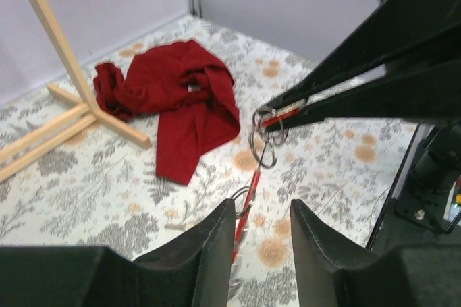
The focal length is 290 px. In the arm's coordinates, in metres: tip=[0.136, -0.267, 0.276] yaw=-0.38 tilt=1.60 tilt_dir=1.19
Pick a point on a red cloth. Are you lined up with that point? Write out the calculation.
Red cloth: pixel (198, 125)
Where the gripper would land if lowered straight down: below the image
Error right in the image ≈ -0.111 m
Error up in the image ≈ 0.323 m
Image right, in the arm's axes = (cos(yaw), sin(yaw)) = (cos(-0.38), sin(-0.38)) = (0.929, -0.371)
Image up, in the arm's axes = (-sin(yaw), cos(yaw)) = (0.371, 0.929)
Move = error right · image right + error up · image up = -0.111 · (0.929, -0.371) + 0.323 · (0.371, 0.929) = (0.017, 0.341) m
Goal = tip + move = (0.136, -0.267) + (0.017, 0.341) = (0.153, 0.074) m
Length of the move = √(0.017² + 0.341²) = 0.341 m
Lined up (within 0.02 m)? 0.341 ≥ 0.02, so no
